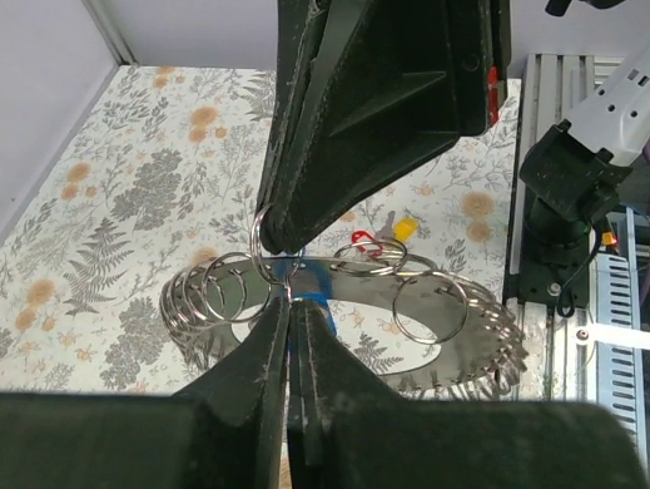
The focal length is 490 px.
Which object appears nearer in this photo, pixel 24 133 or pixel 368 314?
pixel 368 314

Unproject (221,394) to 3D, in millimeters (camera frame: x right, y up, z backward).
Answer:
(-16, -24, -75)

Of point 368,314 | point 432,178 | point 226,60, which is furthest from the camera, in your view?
point 226,60

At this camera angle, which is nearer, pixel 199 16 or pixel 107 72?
pixel 199 16

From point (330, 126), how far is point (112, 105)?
82.5cm

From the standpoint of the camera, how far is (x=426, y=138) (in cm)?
17.3

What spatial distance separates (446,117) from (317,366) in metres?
0.112

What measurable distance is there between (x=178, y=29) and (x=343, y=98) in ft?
2.763

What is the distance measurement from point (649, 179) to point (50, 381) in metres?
0.765

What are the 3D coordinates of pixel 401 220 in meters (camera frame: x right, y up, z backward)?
(0.096, 0.031, -0.625)

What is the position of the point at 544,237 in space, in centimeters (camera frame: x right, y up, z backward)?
(24.5, 0.8, -55.7)

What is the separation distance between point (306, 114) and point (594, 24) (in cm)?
73.4

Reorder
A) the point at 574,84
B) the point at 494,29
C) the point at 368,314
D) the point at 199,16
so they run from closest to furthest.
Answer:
the point at 494,29
the point at 368,314
the point at 574,84
the point at 199,16

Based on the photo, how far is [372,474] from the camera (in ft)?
0.099

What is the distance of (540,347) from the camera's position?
1.688ft

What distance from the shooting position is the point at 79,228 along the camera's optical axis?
27.51 inches

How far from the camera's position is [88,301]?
62.7 cm

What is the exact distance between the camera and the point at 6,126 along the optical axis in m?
0.726

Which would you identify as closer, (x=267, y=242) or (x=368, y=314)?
(x=267, y=242)

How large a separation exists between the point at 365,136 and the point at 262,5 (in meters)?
0.732

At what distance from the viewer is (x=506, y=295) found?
556 mm

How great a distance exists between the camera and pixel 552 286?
1.761ft

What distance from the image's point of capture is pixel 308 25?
0.464 ft
